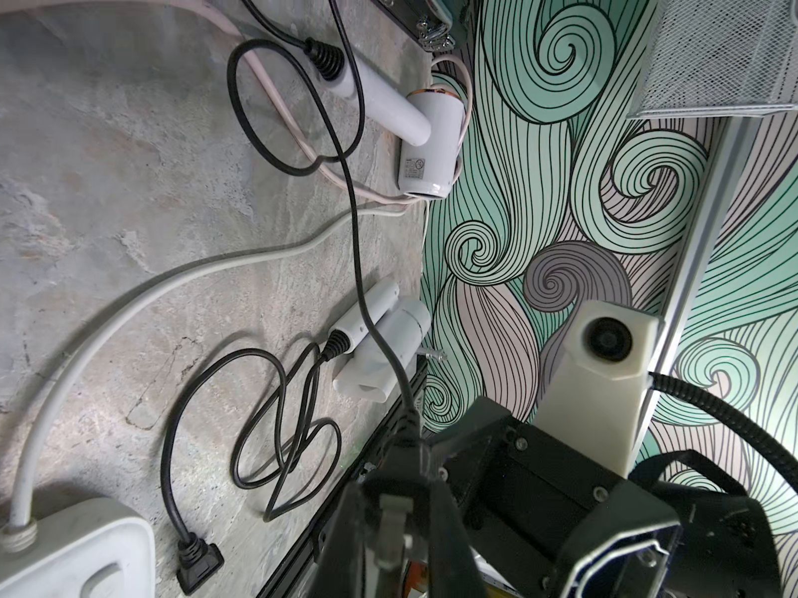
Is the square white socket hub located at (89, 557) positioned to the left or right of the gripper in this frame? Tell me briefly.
Hmm, left.
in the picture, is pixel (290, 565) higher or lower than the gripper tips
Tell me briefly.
In the picture, pixel (290, 565) appears lower than the gripper tips.
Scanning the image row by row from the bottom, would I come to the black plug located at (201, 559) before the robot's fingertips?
Yes.
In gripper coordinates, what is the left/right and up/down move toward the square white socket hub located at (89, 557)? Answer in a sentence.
You'd move 5.6 inches left and 3.1 inches down.
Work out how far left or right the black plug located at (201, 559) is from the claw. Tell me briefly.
Roughly 5.2 inches left.
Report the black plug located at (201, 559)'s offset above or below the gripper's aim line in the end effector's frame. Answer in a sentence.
Shift 6.3 inches down.
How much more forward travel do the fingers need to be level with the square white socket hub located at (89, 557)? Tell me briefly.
1.0 inches more.
